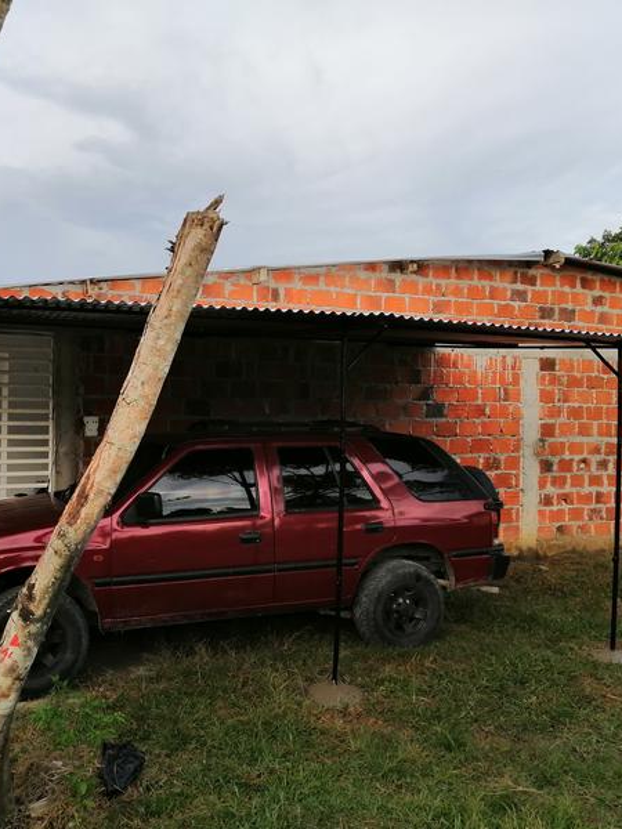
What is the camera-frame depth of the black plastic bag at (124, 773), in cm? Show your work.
Opposite edges: (115, 740), (115, 798)
Real size across the view ≈ 27.9 cm
Size in the image = 798 − 740 = 58 px
Focal length ≈ 710 px
Distance = focal length × real size / size in the image = 710 × 27.9 / 58 = 341.5 cm
